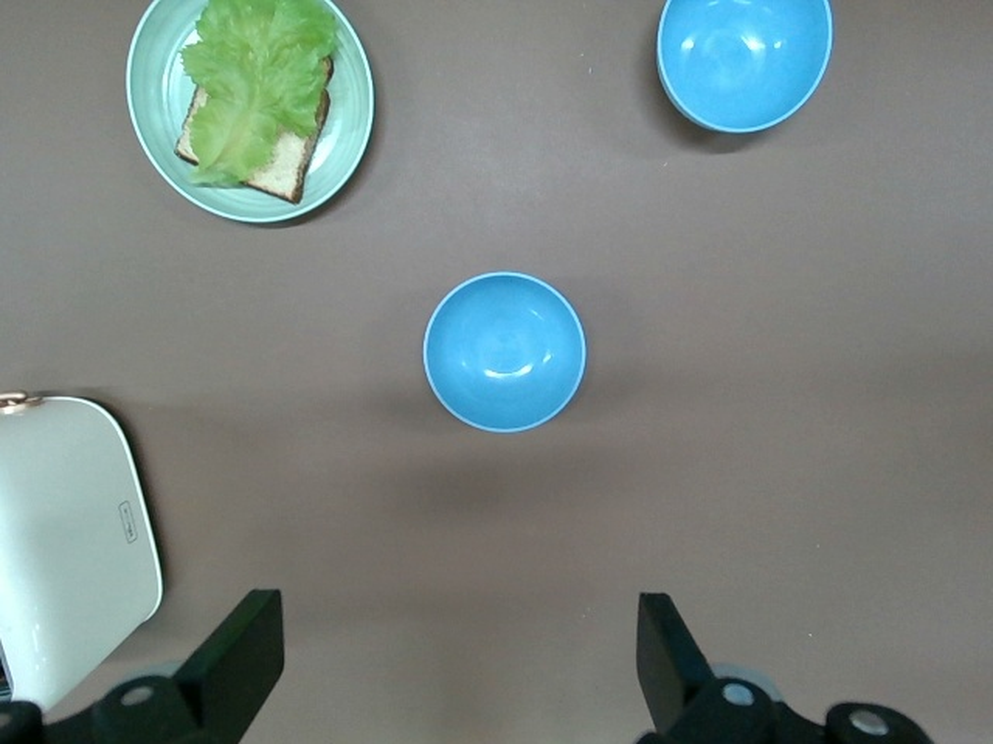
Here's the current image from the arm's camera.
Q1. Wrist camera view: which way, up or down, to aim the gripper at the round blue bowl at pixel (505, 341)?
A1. Up.

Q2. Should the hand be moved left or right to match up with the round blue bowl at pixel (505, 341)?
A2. Right.

